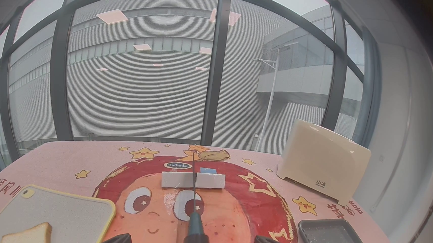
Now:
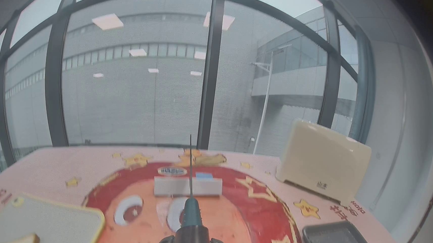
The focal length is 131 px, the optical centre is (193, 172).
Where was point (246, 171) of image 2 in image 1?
[248, 167]
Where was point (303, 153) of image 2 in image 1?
[303, 152]
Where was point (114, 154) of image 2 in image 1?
[121, 148]
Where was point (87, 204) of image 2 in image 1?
[97, 195]
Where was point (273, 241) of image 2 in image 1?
[271, 232]
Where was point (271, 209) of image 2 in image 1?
[270, 204]
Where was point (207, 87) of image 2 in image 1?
[212, 82]
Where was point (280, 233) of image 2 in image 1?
[277, 226]
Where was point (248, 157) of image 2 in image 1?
[251, 154]
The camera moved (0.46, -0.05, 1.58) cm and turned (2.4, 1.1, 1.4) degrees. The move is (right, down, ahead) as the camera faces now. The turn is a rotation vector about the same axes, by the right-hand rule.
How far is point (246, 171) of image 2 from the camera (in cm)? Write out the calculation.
In image 1: (248, 167)
Lens distortion: small
Corrected for the turn = (248, 167) rotated by (-2.4, -1.1, -1.4) degrees = (245, 171)
Disparity in x = 245 - 246 = -1 px, too small to triangulate
Estimated depth ~ 34.3 cm
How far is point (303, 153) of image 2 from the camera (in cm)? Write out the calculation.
In image 1: (303, 152)
Lens distortion: too large to triangulate
Estimated depth ~ 25.6 cm
